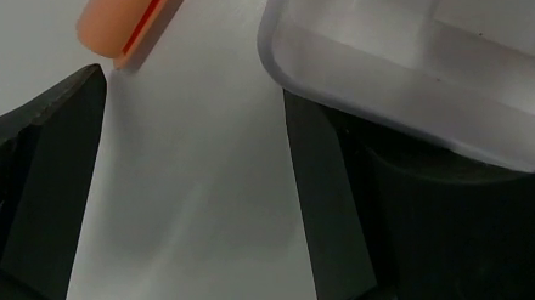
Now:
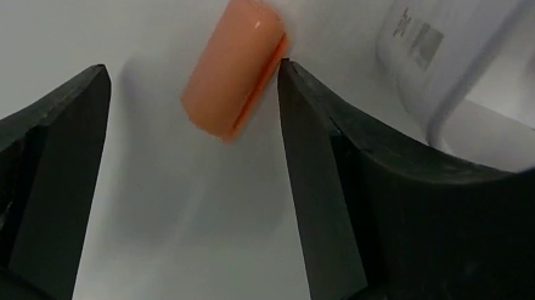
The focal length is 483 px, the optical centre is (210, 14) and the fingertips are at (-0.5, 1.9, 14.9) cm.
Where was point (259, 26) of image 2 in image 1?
out of view
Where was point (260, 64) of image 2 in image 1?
out of view
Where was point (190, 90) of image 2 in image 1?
[88, 17]
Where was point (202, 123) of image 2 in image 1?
[97, 47]
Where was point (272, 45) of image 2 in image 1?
out of view
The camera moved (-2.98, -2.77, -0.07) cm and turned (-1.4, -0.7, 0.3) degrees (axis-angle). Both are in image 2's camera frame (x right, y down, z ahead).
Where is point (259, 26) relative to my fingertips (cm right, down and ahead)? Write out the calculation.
Match in image 1: out of view, so can't triangulate
Depth by eye ≈ 13.5 cm
Right of the camera = (x - centre x) * depth / focal length = (259 - 210) * 13.5 / 483 = 1.4 cm
Down from the camera = (y - centre y) * depth / focal length = (26 - 14) * 13.5 / 483 = 0.3 cm
From the fingertips = (right, down, depth) - fingertips = (1.4, 0.3, 13.5) - (-0.5, 1.9, 14.9) = (1.9, -1.6, -1.4) cm
Between the fingers? no
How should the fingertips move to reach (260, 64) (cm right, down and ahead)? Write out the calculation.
Match in image 1: out of view, so can't triangulate
Depth by eye ≈ 14.0 cm
Right of the camera = (x - centre x) * depth / focal length = (260 - 210) * 14.0 / 483 = 1.4 cm
Down from the camera = (y - centre y) * depth / focal length = (64 - 14) * 14.0 / 483 = 1.4 cm
From the fingertips = (right, down, depth) - fingertips = (1.4, 1.4, 14.0) - (-0.5, 1.9, 14.9) = (1.9, -0.5, -0.9) cm
Between the fingers? maybe
